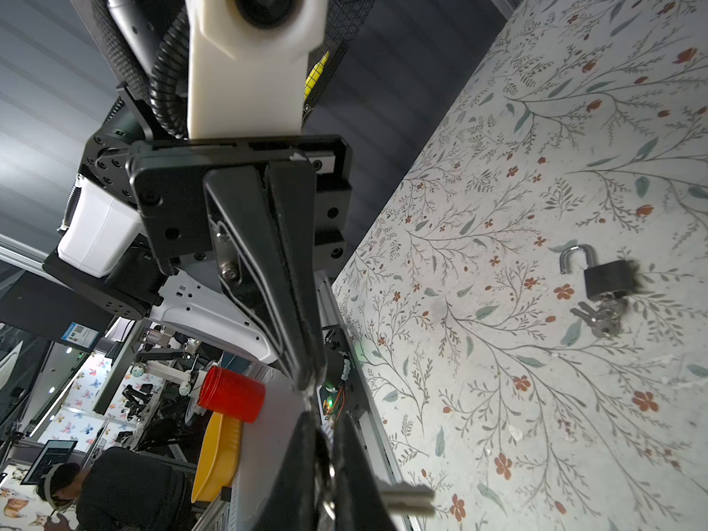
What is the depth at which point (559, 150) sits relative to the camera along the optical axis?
0.402m

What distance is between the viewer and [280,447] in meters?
0.627

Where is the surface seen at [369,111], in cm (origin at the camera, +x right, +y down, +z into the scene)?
(3.1, -33.5, 69.0)

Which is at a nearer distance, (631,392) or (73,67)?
(631,392)

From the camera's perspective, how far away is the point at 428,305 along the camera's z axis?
1.529ft

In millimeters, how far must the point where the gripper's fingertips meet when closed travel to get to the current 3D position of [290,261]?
52

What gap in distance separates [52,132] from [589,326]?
0.903m

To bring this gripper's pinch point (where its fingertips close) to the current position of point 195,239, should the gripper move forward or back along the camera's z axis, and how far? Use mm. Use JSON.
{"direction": "forward", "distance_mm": 40}

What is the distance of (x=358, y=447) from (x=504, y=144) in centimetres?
52.2

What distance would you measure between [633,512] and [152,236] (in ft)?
1.120

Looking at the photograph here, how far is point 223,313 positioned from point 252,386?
1.501ft

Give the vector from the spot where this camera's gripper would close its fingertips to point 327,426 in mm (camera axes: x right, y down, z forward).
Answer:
(-38, 211, 423)

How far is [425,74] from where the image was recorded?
27.23 inches

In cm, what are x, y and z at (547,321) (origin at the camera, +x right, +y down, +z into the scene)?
(19.4, 5.3, 32.3)

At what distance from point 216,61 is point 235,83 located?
0.011 meters

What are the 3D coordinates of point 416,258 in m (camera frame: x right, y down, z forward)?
(0.107, -0.012, 0.542)

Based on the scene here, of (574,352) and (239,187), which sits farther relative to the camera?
(574,352)

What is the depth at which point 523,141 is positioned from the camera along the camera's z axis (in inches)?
18.05

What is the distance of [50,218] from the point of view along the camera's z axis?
0.591 m

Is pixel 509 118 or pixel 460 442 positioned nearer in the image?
pixel 460 442

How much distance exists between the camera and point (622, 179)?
32.7 cm

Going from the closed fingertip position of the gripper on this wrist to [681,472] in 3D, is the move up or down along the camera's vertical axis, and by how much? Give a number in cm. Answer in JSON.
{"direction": "down", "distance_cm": 7.7}

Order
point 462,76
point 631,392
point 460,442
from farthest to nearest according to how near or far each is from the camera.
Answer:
point 462,76 > point 460,442 > point 631,392

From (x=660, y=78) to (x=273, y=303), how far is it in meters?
0.467

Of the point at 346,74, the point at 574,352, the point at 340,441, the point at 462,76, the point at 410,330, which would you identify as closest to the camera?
the point at 340,441

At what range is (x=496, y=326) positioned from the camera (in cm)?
36.4

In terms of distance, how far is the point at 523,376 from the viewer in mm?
319
